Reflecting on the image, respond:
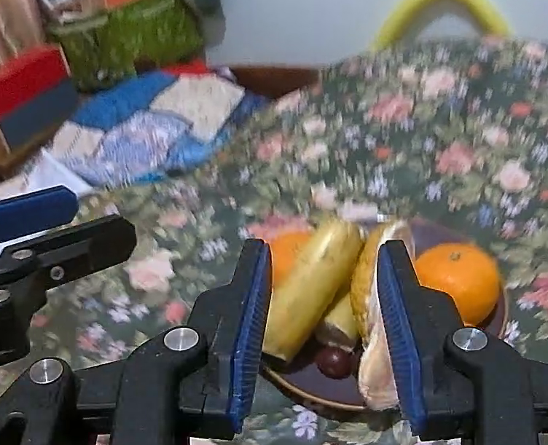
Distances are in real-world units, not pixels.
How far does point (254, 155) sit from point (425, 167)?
0.240 meters

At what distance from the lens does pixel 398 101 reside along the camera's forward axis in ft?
1.919

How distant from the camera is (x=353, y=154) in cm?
51.0

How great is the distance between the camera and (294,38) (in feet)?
5.262

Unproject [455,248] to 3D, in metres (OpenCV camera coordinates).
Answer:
(0.127, 0.021, 0.302)

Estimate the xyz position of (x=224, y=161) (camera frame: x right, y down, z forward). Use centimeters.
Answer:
(-7.2, -8.8, 65.3)

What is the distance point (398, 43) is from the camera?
141.0cm

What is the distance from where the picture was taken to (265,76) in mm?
1034

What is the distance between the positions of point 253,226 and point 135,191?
18.1cm

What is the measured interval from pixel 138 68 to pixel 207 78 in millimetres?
298

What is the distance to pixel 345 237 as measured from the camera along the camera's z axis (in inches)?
11.80

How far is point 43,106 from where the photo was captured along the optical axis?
1.051 meters

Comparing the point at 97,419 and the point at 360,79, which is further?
the point at 360,79

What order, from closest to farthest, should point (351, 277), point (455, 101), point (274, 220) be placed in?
point (351, 277)
point (274, 220)
point (455, 101)

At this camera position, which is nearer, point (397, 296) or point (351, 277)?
point (397, 296)

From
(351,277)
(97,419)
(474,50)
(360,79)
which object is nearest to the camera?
(97,419)

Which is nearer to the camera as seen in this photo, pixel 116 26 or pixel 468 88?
pixel 468 88

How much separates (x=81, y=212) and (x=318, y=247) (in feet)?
1.126

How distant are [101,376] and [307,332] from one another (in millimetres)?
224

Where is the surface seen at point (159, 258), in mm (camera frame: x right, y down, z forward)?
(-104, 35, 403)

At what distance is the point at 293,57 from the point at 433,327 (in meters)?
1.716

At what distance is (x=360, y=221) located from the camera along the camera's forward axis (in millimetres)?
426

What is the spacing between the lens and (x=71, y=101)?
1114mm
